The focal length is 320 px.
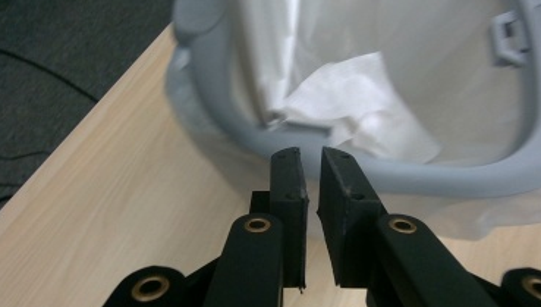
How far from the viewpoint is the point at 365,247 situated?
0.258 feet

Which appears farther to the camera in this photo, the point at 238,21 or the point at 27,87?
the point at 27,87

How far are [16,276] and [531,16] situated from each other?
0.492 metres

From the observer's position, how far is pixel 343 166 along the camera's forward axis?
93mm

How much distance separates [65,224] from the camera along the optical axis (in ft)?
1.203

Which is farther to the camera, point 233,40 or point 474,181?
point 233,40

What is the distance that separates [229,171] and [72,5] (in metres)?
1.617

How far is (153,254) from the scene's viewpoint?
0.354m

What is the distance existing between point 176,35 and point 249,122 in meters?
0.060

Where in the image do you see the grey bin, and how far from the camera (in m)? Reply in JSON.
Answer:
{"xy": [380, 171], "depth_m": 0.128}

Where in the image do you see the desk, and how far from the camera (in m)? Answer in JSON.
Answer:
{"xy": [103, 197], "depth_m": 0.379}

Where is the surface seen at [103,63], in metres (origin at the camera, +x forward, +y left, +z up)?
(1.278, 0.661, 0.355)

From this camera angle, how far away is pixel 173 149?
404 millimetres

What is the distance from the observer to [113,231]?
1.194 feet

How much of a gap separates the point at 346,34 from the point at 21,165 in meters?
1.252

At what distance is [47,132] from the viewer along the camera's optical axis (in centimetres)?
115.9

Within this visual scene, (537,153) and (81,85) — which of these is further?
(81,85)

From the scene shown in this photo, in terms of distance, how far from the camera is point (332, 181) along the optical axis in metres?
0.091

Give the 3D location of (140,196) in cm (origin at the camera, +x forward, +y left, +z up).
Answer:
(38.0, 15.3, -5.0)
